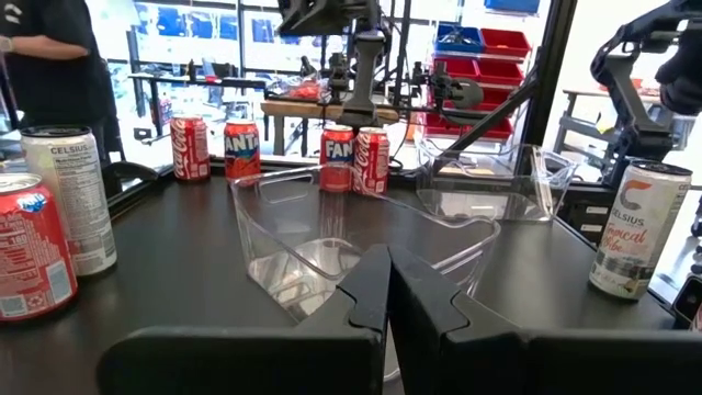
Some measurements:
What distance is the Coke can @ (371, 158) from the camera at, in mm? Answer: 664
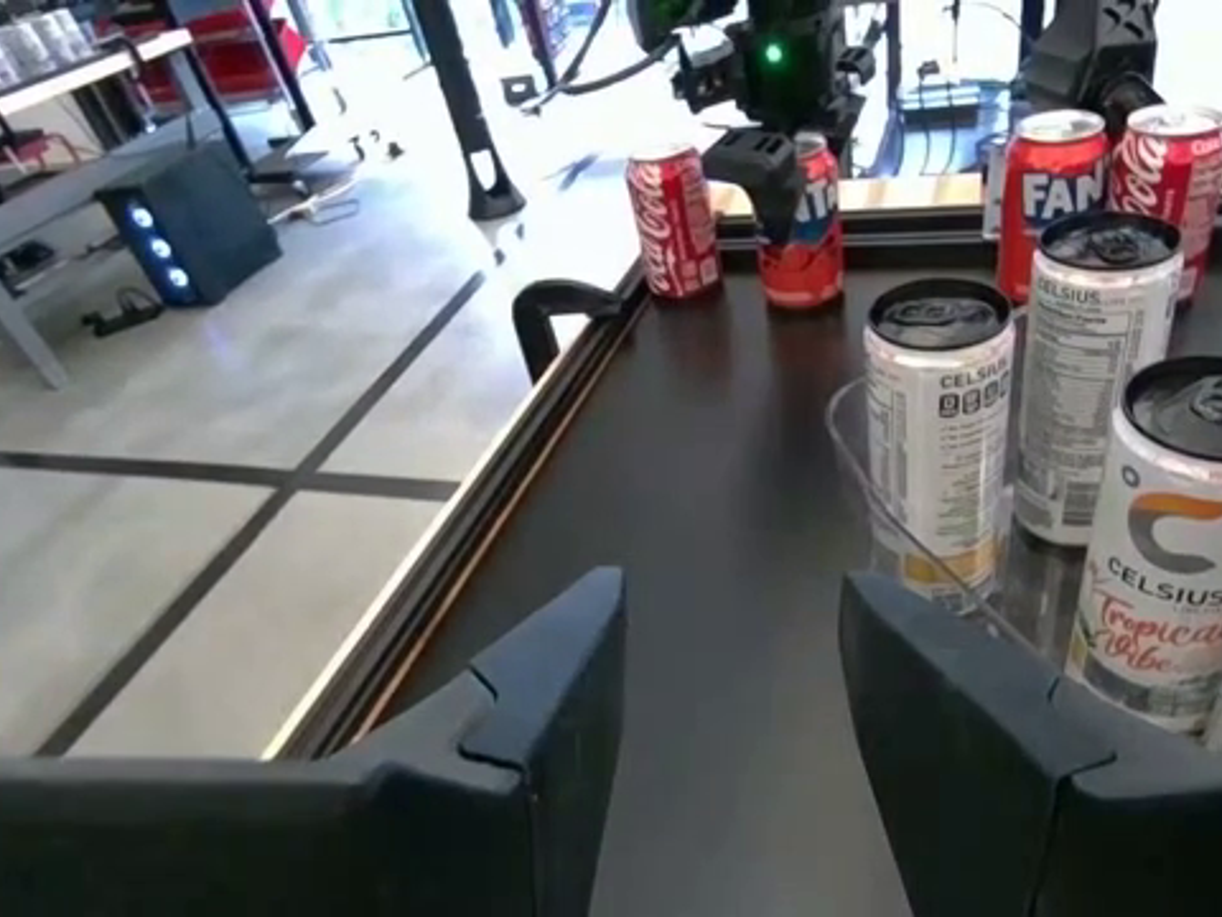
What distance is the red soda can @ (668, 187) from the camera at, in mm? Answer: 652
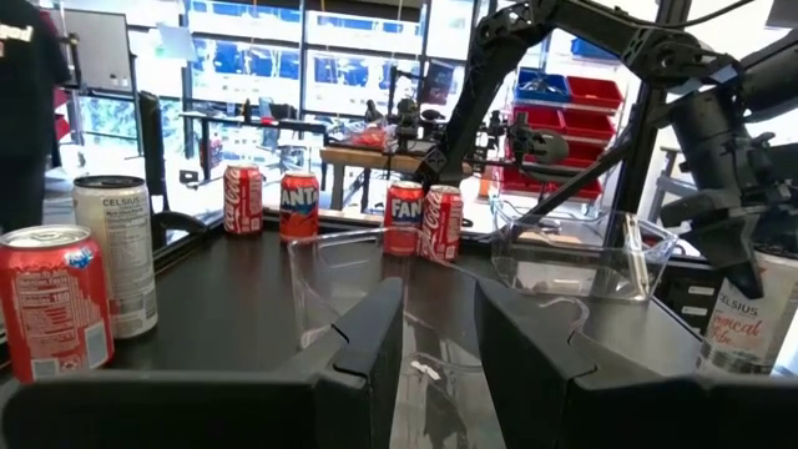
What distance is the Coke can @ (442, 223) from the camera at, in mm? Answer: 675
